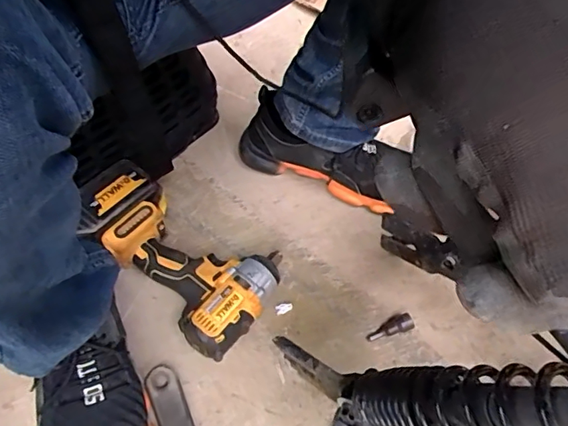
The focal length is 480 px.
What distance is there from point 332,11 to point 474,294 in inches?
15.94

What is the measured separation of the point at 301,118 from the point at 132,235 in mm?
247

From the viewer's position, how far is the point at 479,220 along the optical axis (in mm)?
173

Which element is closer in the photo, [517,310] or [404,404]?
[517,310]

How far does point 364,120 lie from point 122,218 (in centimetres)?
42.0

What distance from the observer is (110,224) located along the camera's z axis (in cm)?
56.3

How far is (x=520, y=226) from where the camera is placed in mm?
137

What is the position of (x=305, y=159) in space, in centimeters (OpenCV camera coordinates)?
(2.8, -7.2, 64.9)

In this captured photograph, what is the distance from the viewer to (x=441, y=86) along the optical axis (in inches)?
5.39

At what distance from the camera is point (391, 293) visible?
609mm

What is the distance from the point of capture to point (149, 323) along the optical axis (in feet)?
1.905

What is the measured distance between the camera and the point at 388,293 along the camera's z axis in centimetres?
60.9

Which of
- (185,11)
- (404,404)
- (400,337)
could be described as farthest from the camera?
(400,337)

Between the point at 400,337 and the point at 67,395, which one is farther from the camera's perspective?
the point at 400,337

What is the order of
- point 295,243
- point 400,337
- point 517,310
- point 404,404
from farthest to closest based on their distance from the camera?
point 295,243, point 400,337, point 404,404, point 517,310

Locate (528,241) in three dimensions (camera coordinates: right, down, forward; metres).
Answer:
(0.069, 0.008, 0.139)

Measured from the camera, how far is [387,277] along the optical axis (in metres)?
0.623

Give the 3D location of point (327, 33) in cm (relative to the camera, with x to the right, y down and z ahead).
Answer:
(4.6, -19.1, 50.6)

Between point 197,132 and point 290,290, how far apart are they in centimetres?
29.3

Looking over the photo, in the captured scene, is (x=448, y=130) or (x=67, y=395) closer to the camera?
(x=448, y=130)

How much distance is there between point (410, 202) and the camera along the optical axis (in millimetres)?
180

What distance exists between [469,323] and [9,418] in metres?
0.522

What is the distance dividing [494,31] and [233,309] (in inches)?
17.27
